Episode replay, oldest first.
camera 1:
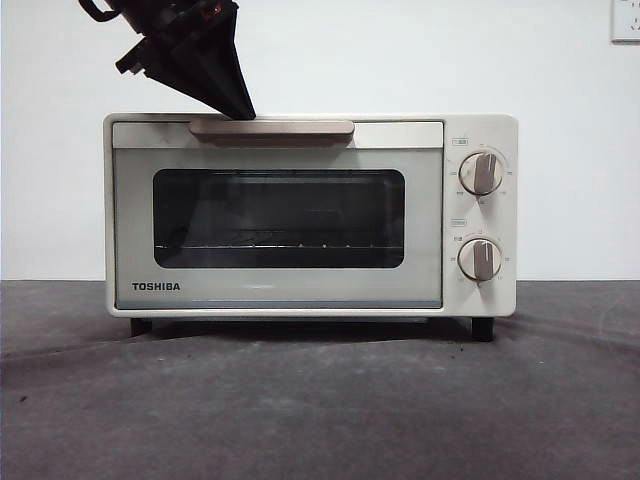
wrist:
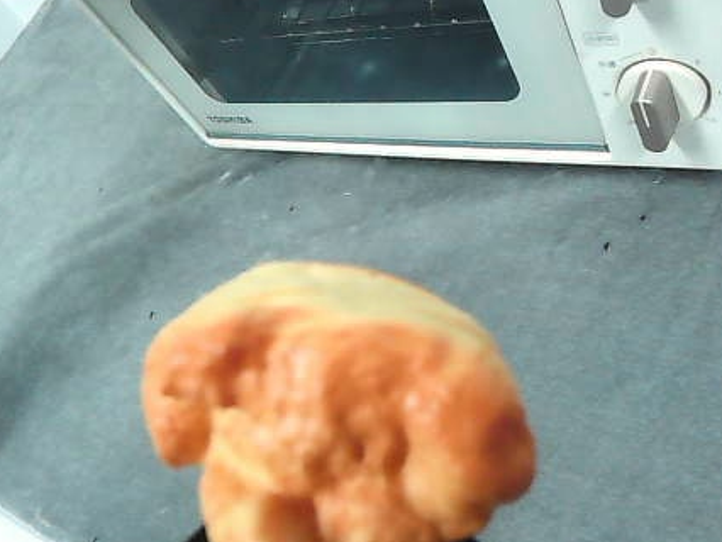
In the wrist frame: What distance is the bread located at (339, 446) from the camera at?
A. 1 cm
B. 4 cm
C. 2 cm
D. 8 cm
D
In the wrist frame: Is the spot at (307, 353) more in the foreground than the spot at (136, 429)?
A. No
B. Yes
B
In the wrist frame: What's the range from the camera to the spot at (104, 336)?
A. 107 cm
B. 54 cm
B
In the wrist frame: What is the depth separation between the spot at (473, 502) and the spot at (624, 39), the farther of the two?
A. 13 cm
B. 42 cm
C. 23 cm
C
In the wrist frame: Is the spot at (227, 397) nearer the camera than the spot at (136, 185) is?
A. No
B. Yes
B
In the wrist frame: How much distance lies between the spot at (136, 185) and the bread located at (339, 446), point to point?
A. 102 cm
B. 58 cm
B
